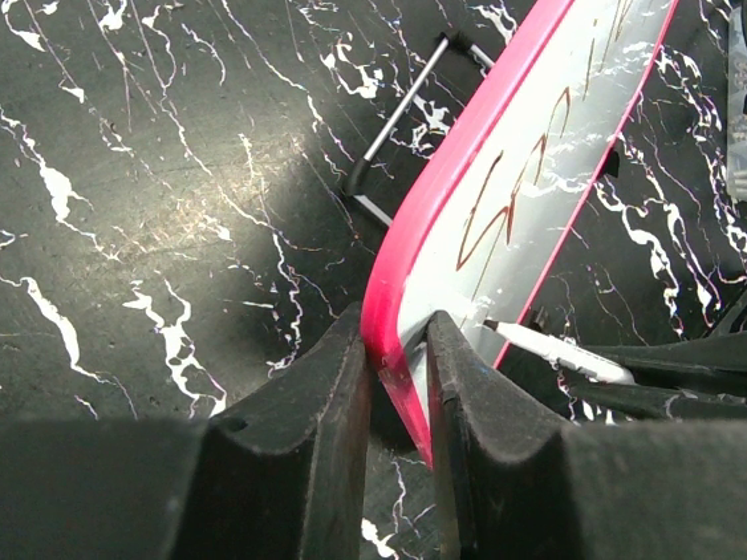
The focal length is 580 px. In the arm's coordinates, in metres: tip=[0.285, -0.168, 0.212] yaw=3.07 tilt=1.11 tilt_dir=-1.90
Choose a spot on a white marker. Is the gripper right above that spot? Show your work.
White marker: at (547, 347)
Going straight down, the gripper lands at: (245, 330)
Offset right in the picture ≈ 0.098 m
Offset up in the picture ≈ -0.008 m
Picture right, in the arm's axes = (cos(yaw), sin(yaw)) = (cos(3.07), sin(3.07)) = (-0.997, 0.072)
Picture up, in the arm's axes = (-sin(yaw), cos(yaw)) = (-0.072, -0.997)
Move = offset right * picture right + offset up * picture up = 0.098 * (-0.997, 0.072) + (-0.008) * (-0.072, -0.997) = (-0.097, 0.015) m
Target = tip + move = (0.285, -0.168) + (-0.097, 0.015) = (0.188, -0.153) m
Distance to move = sqrt((-0.097)^2 + 0.015^2) = 0.098 m
Lined up (within 0.02 m)? 0.098 >= 0.02, so no
